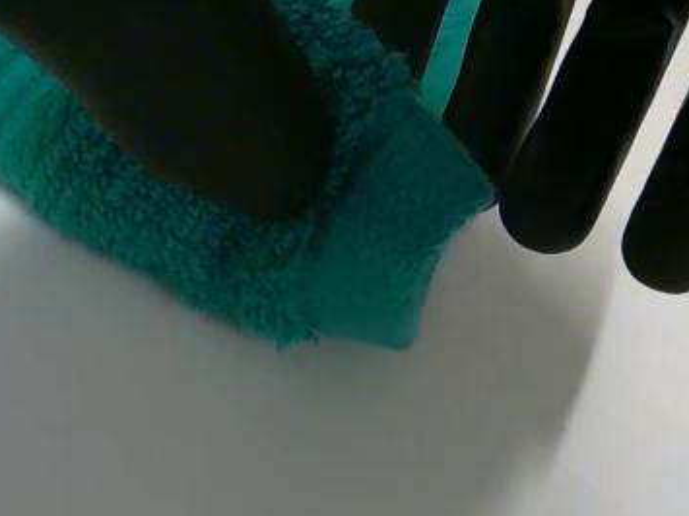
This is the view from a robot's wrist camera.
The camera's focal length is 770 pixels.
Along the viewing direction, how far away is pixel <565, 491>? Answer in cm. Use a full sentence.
From where the picture was taken, pixel <565, 491> is about 18.6 cm away.
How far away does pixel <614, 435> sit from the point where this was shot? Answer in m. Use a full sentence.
The estimated depth of pixel <614, 435> from the camera is 0.205 m.
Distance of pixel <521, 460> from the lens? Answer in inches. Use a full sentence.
Looking through the camera, pixel <521, 460> is about 7.3 in away.
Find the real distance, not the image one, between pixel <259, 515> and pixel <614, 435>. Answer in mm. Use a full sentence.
The direct distance between pixel <259, 515> and pixel <614, 435> works out to 108 mm.
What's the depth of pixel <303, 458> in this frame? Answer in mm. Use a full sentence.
The z-distance from the camera to pixel <303, 458> is 158 mm.
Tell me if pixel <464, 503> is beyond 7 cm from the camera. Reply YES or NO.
YES.
